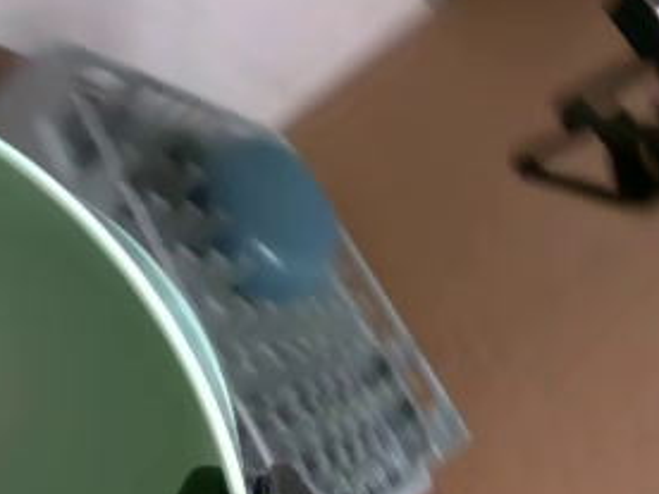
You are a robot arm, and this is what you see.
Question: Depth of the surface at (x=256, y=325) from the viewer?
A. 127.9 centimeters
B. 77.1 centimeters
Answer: B

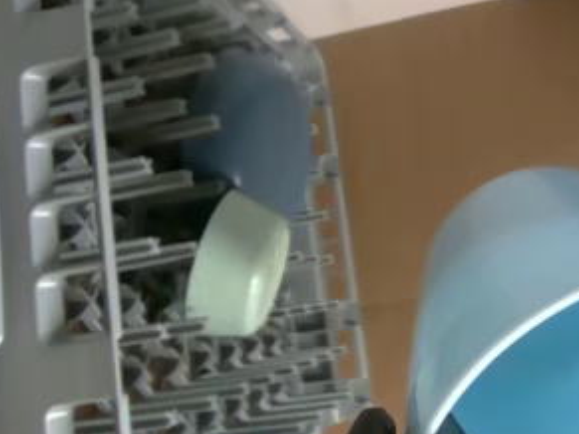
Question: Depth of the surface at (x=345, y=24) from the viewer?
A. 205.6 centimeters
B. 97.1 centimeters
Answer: B

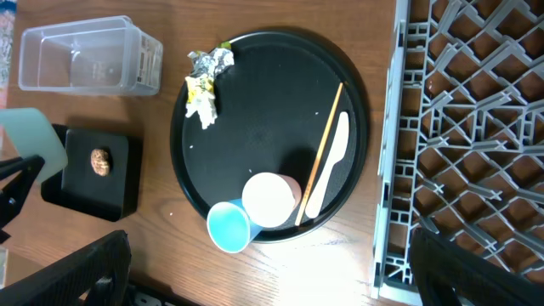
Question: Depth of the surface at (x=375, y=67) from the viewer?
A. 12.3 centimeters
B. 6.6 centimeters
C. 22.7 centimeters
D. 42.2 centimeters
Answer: D

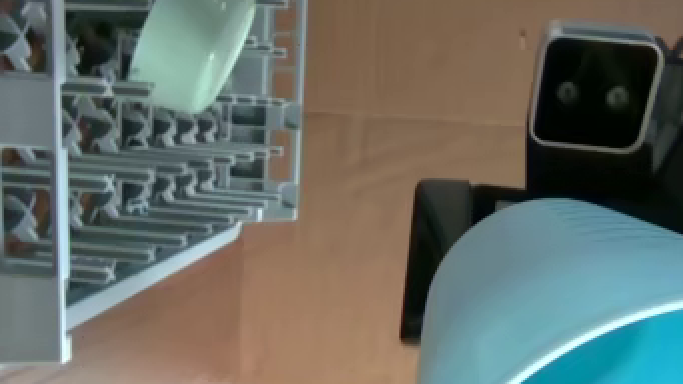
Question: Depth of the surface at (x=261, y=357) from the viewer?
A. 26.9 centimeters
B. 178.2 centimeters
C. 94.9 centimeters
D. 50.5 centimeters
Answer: C

